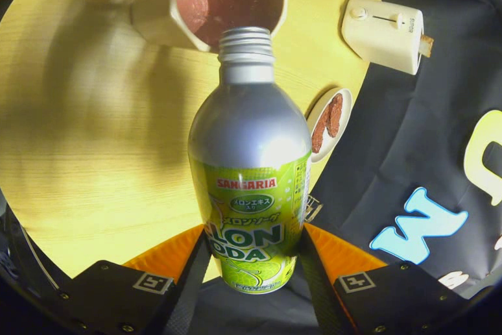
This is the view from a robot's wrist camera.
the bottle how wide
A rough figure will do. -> 6 cm
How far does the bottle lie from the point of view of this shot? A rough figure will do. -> 9 cm
